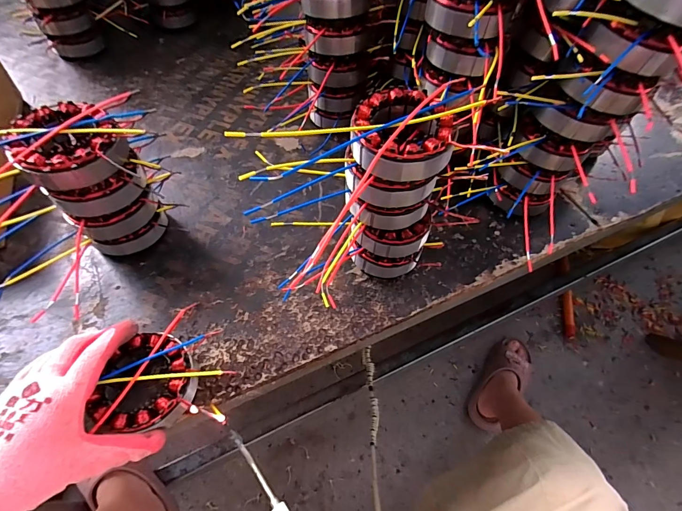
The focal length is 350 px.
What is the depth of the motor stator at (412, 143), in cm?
29.9
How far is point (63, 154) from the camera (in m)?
0.30
